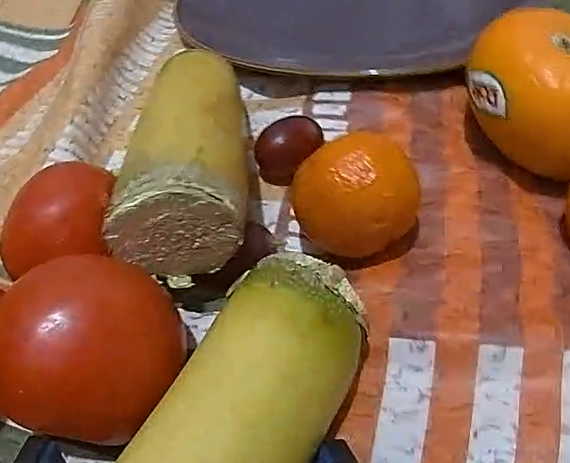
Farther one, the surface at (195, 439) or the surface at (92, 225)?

The surface at (92, 225).

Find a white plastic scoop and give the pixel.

White plastic scoop not visible.

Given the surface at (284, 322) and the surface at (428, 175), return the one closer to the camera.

The surface at (284, 322).

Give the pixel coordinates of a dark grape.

(288, 144)

